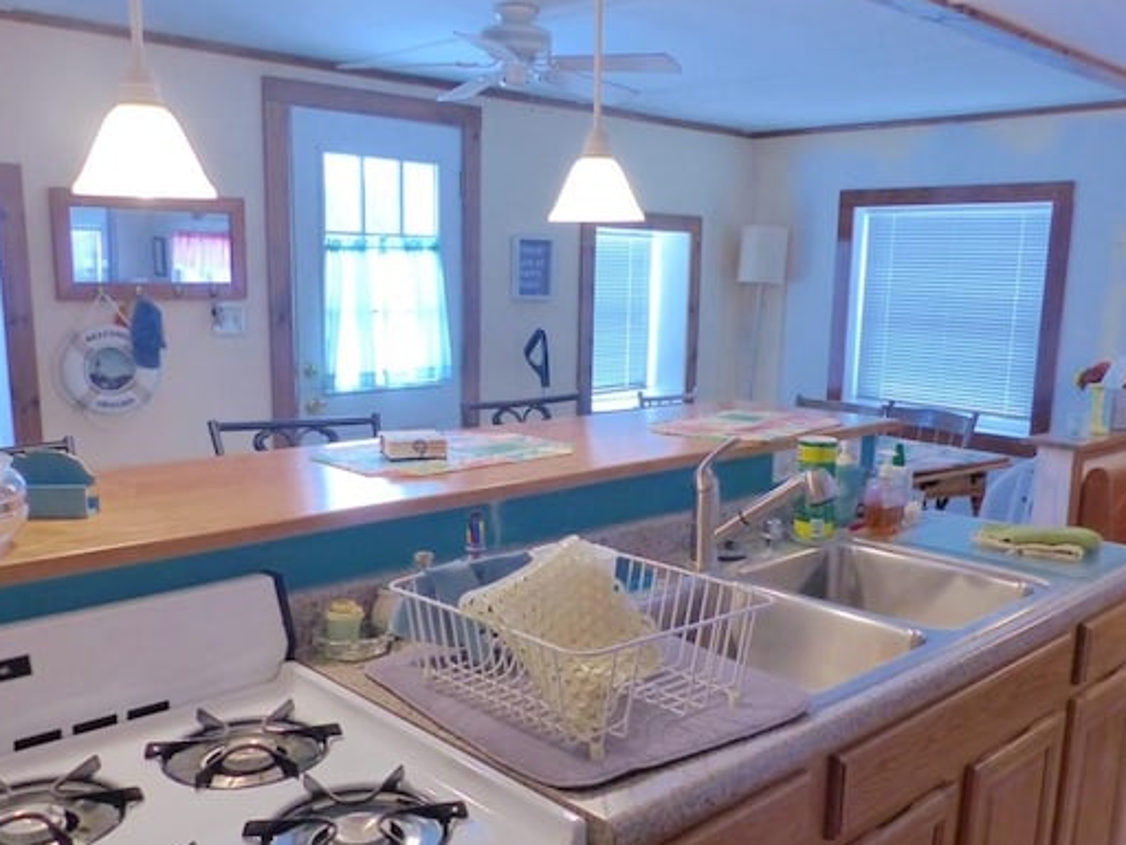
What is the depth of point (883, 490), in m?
2.240
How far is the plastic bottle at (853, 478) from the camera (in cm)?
217.0
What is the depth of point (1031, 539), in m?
2.111
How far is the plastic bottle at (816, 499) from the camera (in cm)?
213.9
